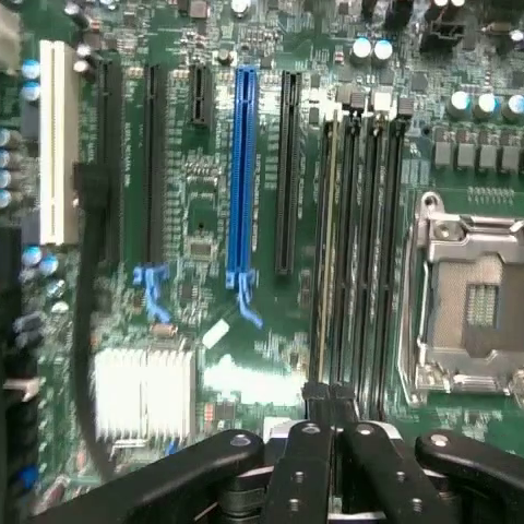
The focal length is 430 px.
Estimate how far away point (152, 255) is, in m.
0.20
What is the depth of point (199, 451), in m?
0.10
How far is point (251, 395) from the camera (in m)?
0.21
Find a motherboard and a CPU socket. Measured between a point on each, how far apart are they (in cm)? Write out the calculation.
Motherboard: pixel (350, 197), depth ≈ 19.8 cm
CPU socket: pixel (481, 275), depth ≈ 20.3 cm
Offset in the image plane ≈ 7.2 cm
Depth offset = 20.3 − 19.8 = 0.5 cm
Distance = √(offset in the image plane² + depth offset²) = √(7.2² + 0.5²) = 7.2 cm
